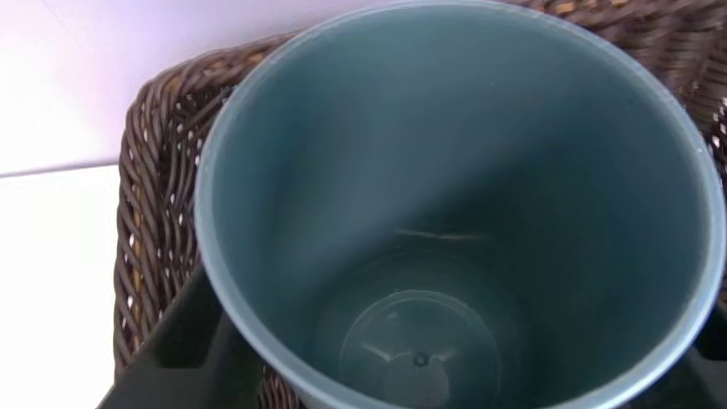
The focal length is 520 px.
How much distance separates the camera from pixel (666, 63)? 22.7 centimeters.
How far is pixel (60, 160) away from pixel (38, 61)? 10.6 centimeters.
How far off is pixel (177, 154) from whoever took this picture? 21.5 centimeters.
Find how much deeper pixel (38, 61) is than pixel (142, 175) in this image. 3.8 centimeters.
